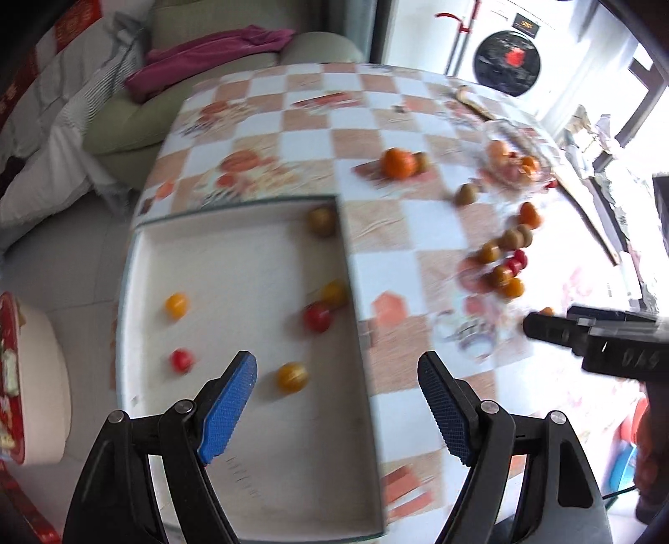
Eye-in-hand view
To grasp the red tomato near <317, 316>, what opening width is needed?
The red tomato near <317, 316>: about 2.1 centimetres.
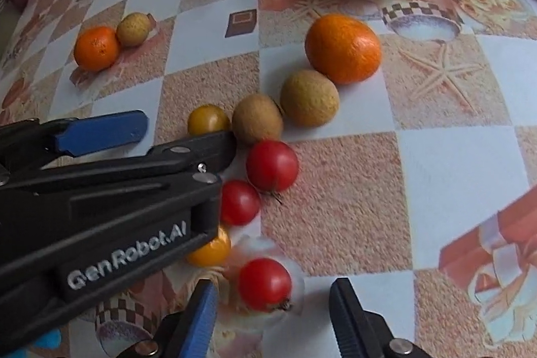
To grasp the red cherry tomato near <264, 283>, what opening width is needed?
The red cherry tomato near <264, 283>: about 2.1 centimetres.
